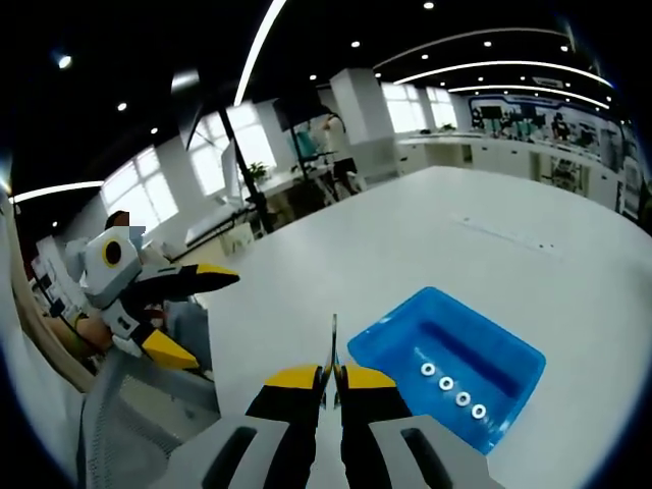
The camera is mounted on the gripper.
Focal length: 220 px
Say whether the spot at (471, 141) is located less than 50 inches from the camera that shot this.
No.
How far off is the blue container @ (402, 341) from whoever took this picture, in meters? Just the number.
0.230
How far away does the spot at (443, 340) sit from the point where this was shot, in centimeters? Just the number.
21.4
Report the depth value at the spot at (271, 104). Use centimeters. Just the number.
344.4
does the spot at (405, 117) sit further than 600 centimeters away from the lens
No.
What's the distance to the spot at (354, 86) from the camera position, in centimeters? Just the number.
281.6
